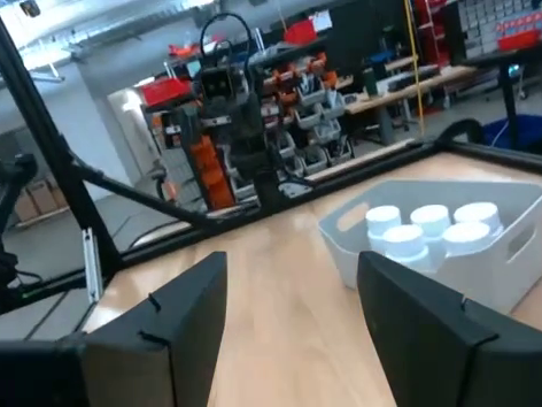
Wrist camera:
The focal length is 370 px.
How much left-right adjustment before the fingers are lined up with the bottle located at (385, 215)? right 13.3cm
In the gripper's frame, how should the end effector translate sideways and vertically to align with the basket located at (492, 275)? right 17.9cm, then down 10.3cm
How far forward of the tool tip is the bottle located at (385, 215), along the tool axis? approx. 28.3cm
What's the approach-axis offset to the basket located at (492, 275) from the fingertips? approx. 16.0cm
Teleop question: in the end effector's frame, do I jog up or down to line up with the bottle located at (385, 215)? down
